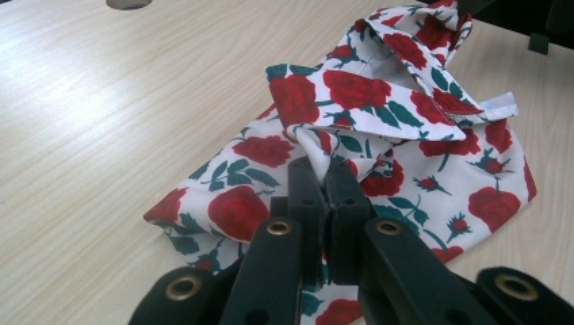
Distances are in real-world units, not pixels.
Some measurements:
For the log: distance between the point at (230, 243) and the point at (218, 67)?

17.5 cm.

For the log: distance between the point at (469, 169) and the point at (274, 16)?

26.4 cm.

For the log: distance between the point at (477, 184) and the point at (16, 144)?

31.1 cm.

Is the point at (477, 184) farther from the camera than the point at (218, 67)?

Nope.

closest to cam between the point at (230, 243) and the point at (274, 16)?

The point at (230, 243).

